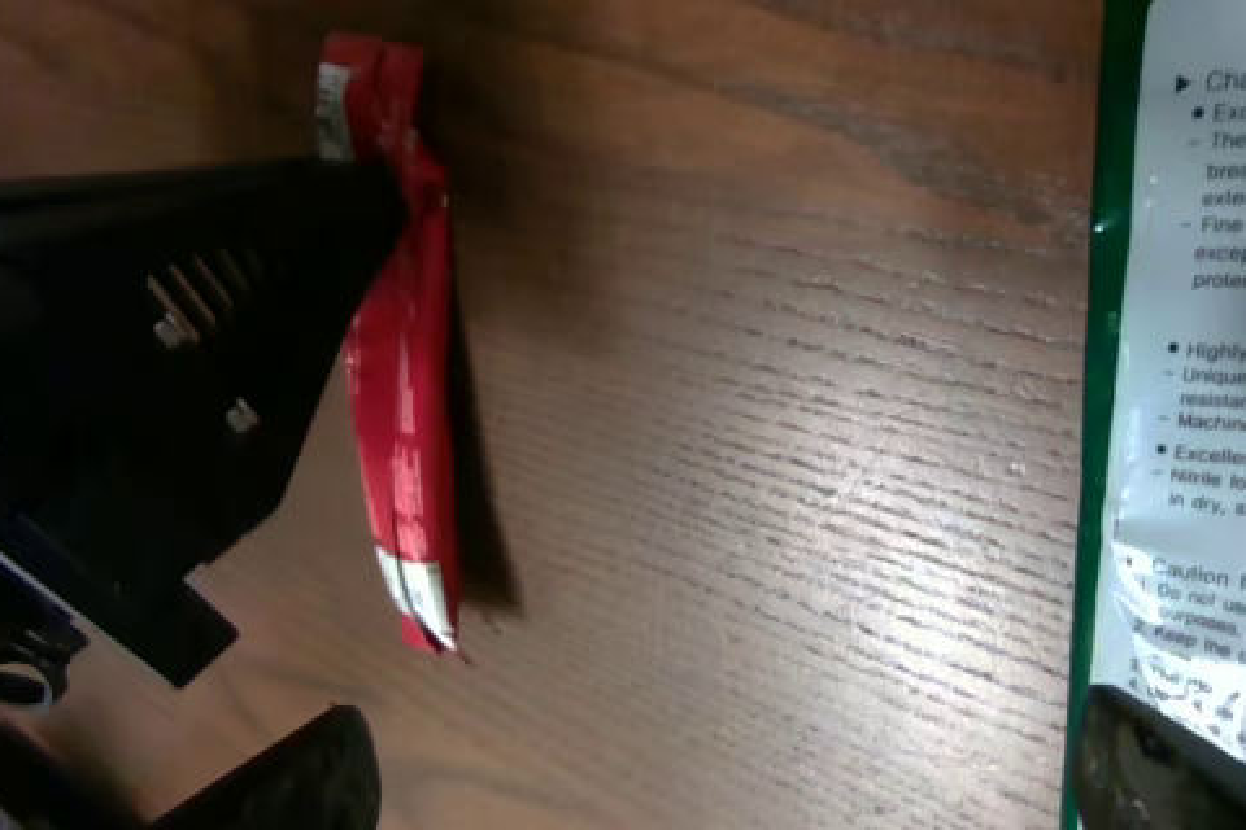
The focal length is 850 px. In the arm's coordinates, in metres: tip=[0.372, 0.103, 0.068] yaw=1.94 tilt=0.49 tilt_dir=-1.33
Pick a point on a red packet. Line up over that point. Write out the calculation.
Red packet: pixel (369, 68)
Going straight down, the gripper lands at: (904, 512)
Offset right in the image ≈ -0.121 m
Offset up in the image ≈ 0.081 m
Image right, in the arm's axes = (cos(yaw), sin(yaw)) = (cos(1.94), sin(1.94)) = (-0.361, 0.933)
Image up, in the arm's axes = (-sin(yaw), cos(yaw)) = (-0.933, -0.361)
Move = offset right × image right + offset up × image up = -0.121 × (-0.361, 0.933) + 0.081 × (-0.933, -0.361) = (-0.032, -0.142) m
Target = tip + move = (0.372, 0.103) + (-0.032, -0.142) = (0.340, -0.039) m
Distance to move = √((-0.032)² + (-0.142)²) = 0.146 m
Lined up already (within 0.02 m)? 0.146 ≥ 0.02, so no
